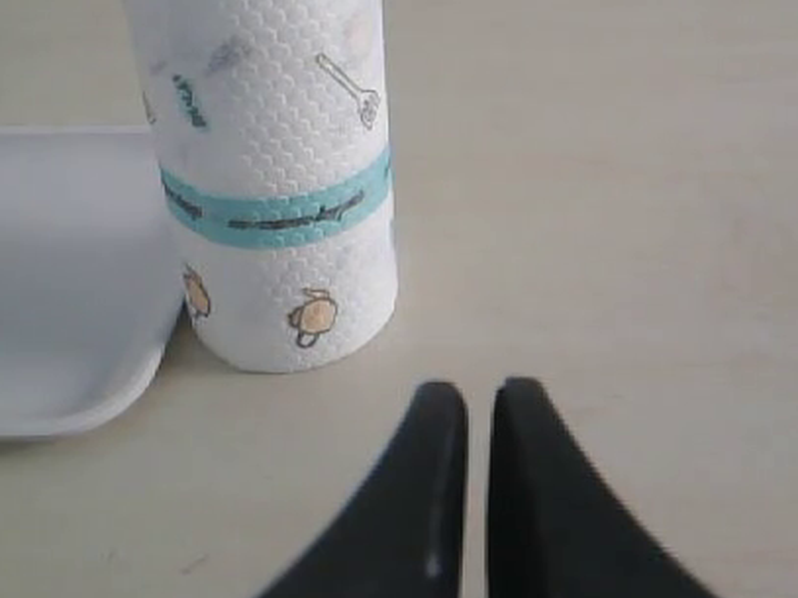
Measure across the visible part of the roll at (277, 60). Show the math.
Real size ≈ 7.7 cm
Edges: (143, 69), (383, 54)
Size in the image = √((383 − 143)² + (69 − 54)²) = 240 px
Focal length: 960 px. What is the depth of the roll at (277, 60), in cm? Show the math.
Distance = focal length × real size ÷ size in the image = 960 × 7.7 ÷ 240 = 30.8 cm
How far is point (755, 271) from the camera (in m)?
0.414
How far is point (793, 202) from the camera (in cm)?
45.4
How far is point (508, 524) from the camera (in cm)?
9.4
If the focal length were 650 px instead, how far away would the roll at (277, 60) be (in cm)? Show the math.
Distance = focal length × real size ÷ size in the image = 650 × 7.7 ÷ 240 = 20.9 cm
